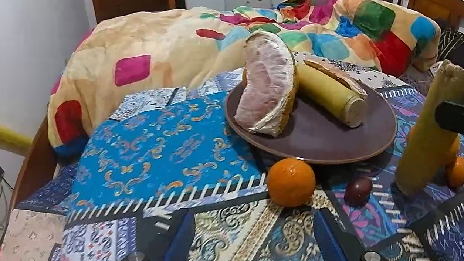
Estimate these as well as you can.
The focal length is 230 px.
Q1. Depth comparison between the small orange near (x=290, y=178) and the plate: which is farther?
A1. The plate

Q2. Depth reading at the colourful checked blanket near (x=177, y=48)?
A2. Approximately 46.8 cm

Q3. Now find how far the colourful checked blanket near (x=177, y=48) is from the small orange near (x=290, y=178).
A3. Approximately 45.7 cm

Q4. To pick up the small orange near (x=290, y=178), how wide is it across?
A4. Approximately 3.5 cm

